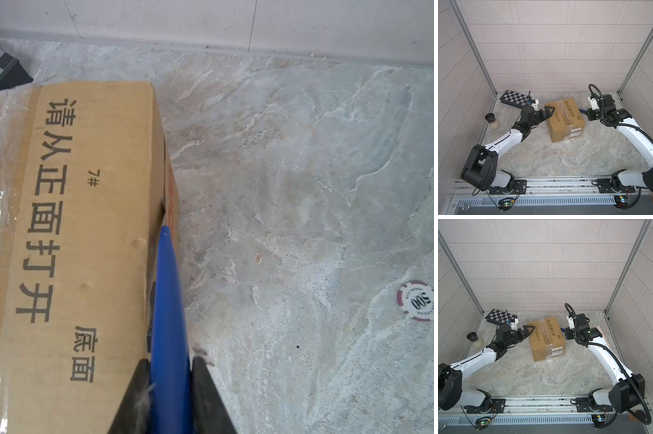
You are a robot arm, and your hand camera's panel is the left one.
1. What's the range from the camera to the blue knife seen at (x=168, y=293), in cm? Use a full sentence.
Seen from the camera, the blue knife seen at (x=168, y=293) lies at a depth of 10.2 cm.
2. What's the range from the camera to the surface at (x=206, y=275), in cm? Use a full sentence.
Seen from the camera, the surface at (x=206, y=275) lies at a depth of 31.5 cm.
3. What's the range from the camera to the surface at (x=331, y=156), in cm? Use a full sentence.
Seen from the camera, the surface at (x=331, y=156) lies at a depth of 37.4 cm.
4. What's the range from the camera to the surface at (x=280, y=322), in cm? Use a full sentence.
Seen from the camera, the surface at (x=280, y=322) lies at a depth of 30.2 cm.
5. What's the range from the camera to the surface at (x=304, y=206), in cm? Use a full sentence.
Seen from the camera, the surface at (x=304, y=206) lies at a depth of 35.0 cm.
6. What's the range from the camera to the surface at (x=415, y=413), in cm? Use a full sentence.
Seen from the camera, the surface at (x=415, y=413) lies at a depth of 28.3 cm.
